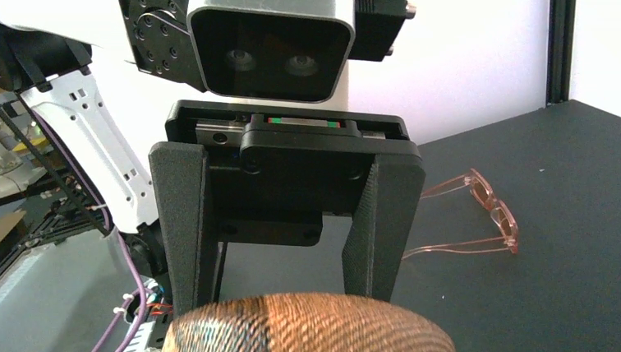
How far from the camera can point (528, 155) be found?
0.593 meters

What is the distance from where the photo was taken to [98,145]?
394mm

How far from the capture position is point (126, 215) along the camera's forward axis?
424mm

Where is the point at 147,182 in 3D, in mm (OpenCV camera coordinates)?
(-205, 9, 439)

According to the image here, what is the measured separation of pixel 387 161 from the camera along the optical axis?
133 millimetres

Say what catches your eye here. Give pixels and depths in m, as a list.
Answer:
- sunglasses (504, 221): 0.449 m

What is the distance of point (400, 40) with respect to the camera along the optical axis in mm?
673

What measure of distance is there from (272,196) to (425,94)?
0.656 meters

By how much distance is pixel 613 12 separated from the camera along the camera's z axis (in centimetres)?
59.7

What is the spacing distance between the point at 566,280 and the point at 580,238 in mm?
71

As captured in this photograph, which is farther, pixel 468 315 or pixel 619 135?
pixel 619 135

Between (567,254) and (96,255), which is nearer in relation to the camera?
(567,254)

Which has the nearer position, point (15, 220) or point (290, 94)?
point (290, 94)

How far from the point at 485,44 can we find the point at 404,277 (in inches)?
19.92

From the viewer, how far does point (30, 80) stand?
341 mm

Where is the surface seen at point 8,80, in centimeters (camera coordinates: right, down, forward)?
(-29.1, -9.2, 32.9)

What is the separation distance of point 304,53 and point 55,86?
0.370 metres

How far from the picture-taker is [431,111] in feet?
2.460
